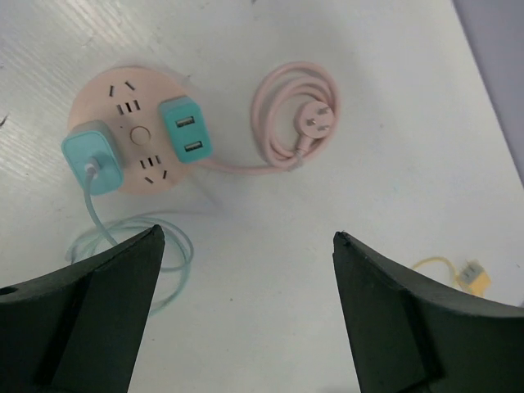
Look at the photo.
I need the distance between the fingertips and the teal plug at (92,155). Measure in inches.

Straight-line range from the fingertips to the teal plug at (92,155): 5.0 in.

What is the current distance between the fingertips and the round pink socket hub in inches?

The Euclidean distance from the gripper fingertips to the round pink socket hub is 6.0 in.

The teal USB adapter, left of the hand or right of it?

The teal USB adapter is positioned to the gripper's left.

How far do the fingertips need to slide left or right to match up with the loose pink plug at (318,121) in inches?

The lateral offset of the loose pink plug at (318,121) from the gripper fingertips is 2.4 in to the right.

